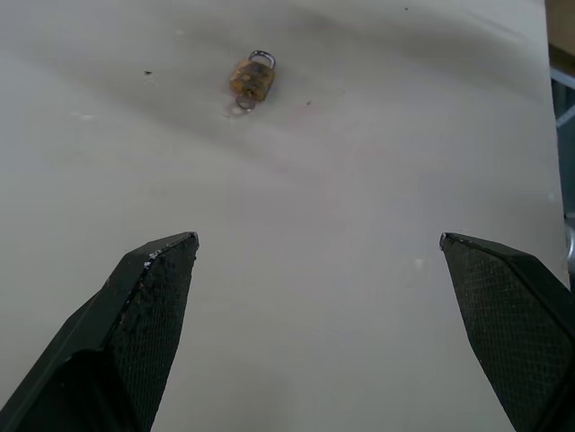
**Question:** Determine whether the padlock is narrower than 4 cm.
**Answer:** Yes.

